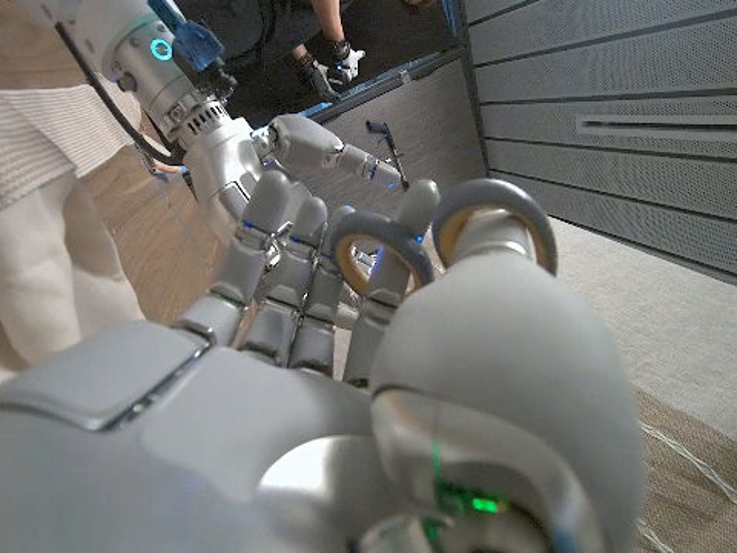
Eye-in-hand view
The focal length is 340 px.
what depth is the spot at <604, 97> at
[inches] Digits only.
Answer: 57.5
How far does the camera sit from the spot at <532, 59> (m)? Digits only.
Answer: 1.712
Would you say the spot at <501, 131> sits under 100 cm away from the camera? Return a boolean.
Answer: false
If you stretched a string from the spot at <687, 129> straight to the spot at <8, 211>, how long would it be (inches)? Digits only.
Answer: 68.6
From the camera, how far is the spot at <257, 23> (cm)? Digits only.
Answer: 130.5
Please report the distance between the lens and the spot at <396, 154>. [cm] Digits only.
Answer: 207.3
